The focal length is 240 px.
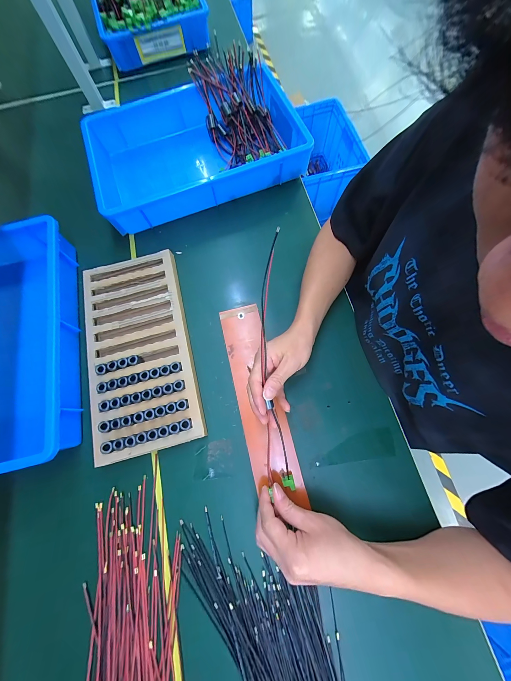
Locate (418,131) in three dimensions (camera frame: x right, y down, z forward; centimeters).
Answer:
(17.7, -22.7, 26.2)

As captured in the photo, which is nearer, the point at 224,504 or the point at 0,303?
the point at 224,504

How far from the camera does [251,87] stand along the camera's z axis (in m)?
0.588

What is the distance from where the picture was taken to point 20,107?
0.601 meters

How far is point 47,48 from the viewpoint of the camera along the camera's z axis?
50.1 centimetres

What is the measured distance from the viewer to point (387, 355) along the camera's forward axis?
1.220ft

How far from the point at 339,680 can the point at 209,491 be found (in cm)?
26.9

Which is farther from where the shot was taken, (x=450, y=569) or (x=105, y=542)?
(x=105, y=542)

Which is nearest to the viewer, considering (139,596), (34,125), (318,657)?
(318,657)

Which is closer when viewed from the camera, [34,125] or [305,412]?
[305,412]

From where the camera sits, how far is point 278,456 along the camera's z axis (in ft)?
1.224

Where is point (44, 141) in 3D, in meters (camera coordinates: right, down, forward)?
(-0.562, -0.530, 0.641)

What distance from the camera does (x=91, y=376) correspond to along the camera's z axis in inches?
16.38

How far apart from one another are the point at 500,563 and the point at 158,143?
0.958 meters

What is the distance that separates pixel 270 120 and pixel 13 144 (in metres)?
0.653

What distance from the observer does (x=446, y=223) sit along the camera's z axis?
0.232 metres

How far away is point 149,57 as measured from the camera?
62.9 centimetres

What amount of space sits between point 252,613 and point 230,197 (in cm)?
71.0

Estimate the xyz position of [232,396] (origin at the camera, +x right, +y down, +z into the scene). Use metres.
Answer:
(-0.041, 0.097, 0.421)

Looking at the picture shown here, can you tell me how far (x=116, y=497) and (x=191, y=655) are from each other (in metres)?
0.222

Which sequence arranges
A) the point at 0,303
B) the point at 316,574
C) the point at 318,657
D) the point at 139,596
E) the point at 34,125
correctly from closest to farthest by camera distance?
the point at 316,574 → the point at 318,657 → the point at 139,596 → the point at 0,303 → the point at 34,125

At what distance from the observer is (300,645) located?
1.026 ft

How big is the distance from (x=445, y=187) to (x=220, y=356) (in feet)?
1.207
